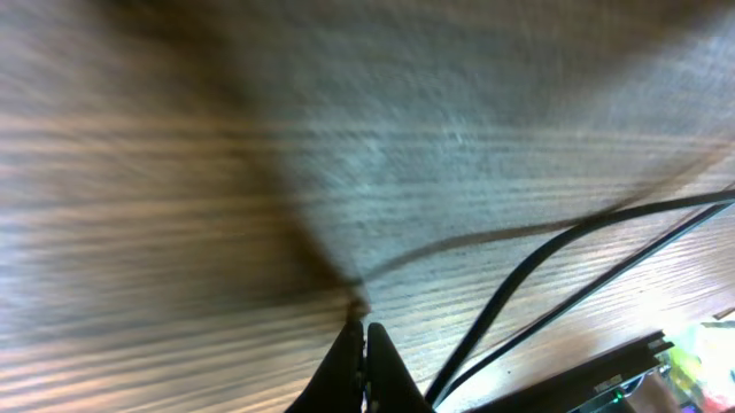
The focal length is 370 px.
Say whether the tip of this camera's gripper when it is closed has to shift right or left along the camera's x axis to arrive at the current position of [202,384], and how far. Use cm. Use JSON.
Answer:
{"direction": "left", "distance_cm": 3.9}

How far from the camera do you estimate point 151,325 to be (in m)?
0.07

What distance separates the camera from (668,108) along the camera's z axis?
0.08 m

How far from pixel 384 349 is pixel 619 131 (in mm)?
68

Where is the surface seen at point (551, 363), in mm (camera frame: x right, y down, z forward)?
(137, 116, 277)

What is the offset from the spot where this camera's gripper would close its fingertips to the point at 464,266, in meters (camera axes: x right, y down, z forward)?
(0.026, -0.018, 0.003)

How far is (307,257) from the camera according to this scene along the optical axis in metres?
0.07

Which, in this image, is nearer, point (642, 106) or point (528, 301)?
point (642, 106)

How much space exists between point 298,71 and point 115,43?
0.058 ft

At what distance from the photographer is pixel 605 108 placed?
71 millimetres

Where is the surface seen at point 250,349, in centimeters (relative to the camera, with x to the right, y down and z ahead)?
(-2.7, 3.3, 8.6)

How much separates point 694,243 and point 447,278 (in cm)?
16.3

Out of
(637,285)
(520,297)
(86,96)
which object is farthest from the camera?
(637,285)

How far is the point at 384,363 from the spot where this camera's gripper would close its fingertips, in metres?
0.03

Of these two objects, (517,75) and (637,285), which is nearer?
(517,75)

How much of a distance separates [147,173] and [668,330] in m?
0.57

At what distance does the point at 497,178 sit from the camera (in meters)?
0.07

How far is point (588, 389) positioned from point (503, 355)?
23.0 centimetres

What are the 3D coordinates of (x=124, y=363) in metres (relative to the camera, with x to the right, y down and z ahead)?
(-0.047, 0.030, 0.070)

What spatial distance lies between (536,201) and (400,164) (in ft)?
0.15

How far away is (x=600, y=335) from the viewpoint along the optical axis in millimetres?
273

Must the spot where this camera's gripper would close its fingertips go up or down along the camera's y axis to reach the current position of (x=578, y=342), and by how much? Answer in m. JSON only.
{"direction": "down", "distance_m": 0.062}

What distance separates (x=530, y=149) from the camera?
0.07 meters

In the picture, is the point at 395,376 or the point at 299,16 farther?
the point at 395,376

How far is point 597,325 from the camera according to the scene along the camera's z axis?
24.3 centimetres

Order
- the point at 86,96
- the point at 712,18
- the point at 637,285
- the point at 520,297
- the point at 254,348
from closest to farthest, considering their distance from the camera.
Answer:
the point at 86,96
the point at 712,18
the point at 254,348
the point at 520,297
the point at 637,285

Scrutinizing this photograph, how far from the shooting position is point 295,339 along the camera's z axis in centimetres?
9.0
